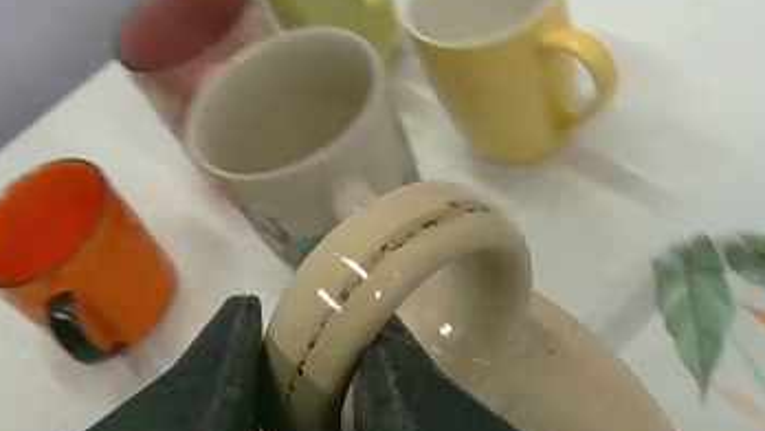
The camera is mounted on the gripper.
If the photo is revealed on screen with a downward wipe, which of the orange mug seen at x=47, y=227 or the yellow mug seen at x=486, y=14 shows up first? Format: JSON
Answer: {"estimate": "the yellow mug"}
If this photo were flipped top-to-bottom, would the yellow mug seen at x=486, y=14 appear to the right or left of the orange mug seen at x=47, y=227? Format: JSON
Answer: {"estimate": "right"}
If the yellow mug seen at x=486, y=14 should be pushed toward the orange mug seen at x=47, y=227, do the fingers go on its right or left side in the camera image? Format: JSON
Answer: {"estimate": "right"}
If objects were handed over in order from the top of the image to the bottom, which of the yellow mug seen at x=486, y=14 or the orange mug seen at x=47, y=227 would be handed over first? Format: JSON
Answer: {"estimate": "the yellow mug"}
